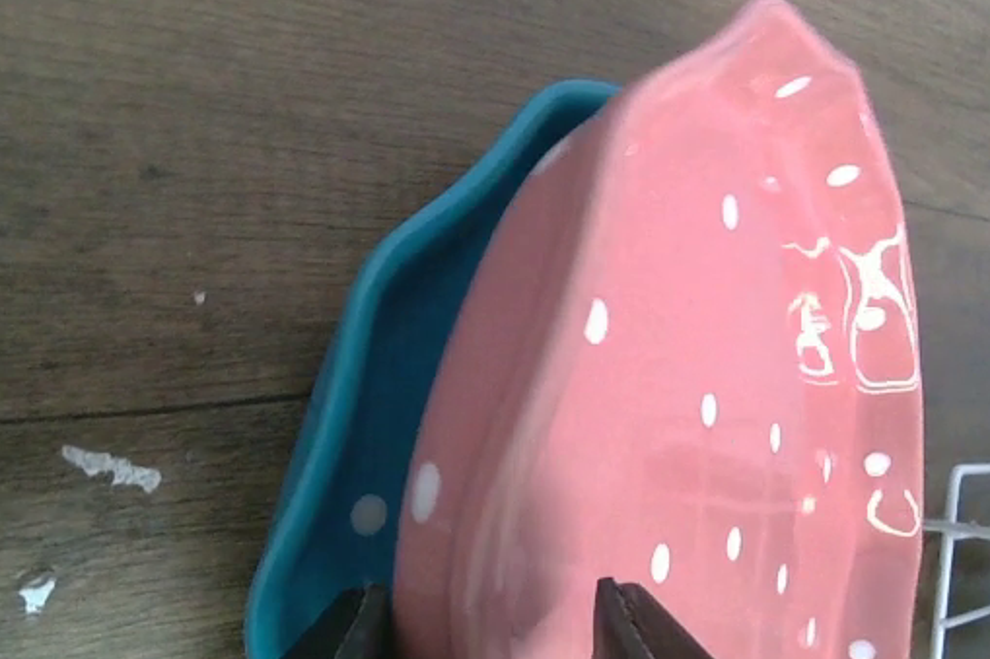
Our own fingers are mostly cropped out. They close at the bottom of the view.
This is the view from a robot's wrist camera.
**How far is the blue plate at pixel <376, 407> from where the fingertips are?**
About 5.7 centimetres from the blue plate at pixel <376, 407>.

